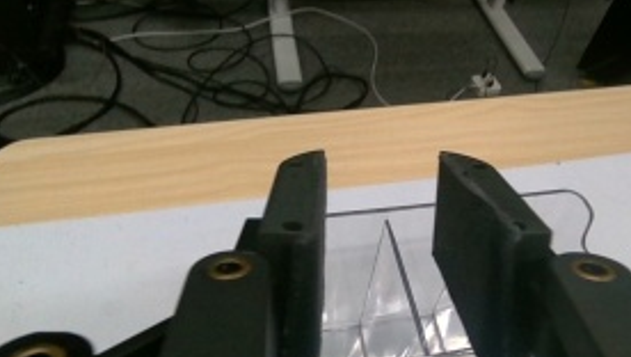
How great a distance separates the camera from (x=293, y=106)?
1.36m

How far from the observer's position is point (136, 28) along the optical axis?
5.108 feet

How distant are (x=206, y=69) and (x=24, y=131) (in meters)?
0.48

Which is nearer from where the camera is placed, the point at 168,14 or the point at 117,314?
the point at 117,314

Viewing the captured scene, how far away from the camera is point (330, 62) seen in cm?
149.2

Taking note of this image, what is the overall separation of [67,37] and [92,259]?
142.7cm

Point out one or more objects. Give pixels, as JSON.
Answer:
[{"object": "clear organizer", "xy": [401, 337]}]

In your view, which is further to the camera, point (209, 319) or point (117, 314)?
point (117, 314)

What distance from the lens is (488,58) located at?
1.54 metres

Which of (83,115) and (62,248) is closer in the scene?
(62,248)

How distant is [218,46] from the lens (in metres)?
1.51

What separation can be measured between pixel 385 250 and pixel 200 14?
5.152ft

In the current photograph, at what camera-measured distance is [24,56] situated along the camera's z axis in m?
1.29

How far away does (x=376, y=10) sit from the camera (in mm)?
1695

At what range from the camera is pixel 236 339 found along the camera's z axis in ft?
0.20

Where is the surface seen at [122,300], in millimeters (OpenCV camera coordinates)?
(-105, 67, 276)

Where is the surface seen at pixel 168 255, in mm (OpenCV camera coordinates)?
(-86, 45, 296)

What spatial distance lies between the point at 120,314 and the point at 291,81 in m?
1.16
